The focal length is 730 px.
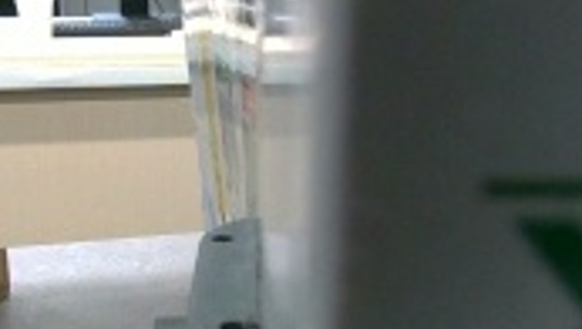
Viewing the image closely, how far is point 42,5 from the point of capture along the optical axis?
1.51 meters

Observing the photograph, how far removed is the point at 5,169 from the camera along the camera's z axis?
147.4 cm

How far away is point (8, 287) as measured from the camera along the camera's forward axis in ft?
6.55

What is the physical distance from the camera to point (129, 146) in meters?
1.54

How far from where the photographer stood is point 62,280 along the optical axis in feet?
6.87

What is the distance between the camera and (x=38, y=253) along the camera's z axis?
7.371 feet

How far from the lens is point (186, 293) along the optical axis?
80.61 inches

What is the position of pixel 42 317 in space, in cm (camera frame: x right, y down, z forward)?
(-66.2, 40.8, 188.2)

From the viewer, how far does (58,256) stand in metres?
2.24

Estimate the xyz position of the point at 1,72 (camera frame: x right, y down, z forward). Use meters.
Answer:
(-0.559, -0.177, 1.401)

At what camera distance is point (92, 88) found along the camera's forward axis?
1.48 m

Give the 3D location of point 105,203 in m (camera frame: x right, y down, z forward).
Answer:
(-0.402, 0.086, 1.565)
